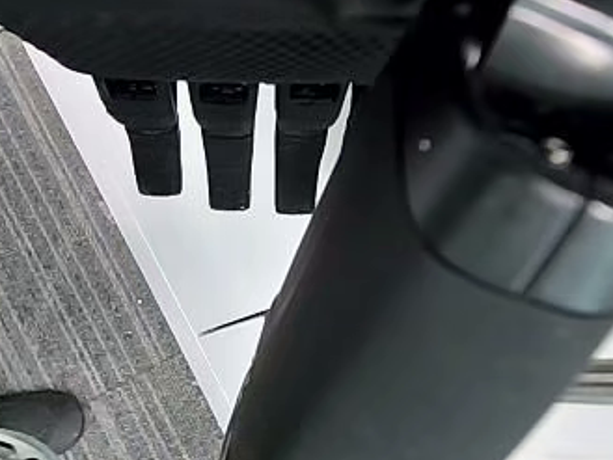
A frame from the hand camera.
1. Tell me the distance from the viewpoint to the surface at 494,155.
About 4.5 centimetres.
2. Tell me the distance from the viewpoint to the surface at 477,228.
About 4.7 centimetres.
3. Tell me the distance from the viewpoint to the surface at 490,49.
About 4.6 centimetres.
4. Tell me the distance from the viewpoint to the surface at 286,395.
About 6.6 centimetres.
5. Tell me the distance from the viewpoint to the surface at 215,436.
About 62.7 centimetres.
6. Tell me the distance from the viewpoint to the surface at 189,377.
About 62.8 centimetres.
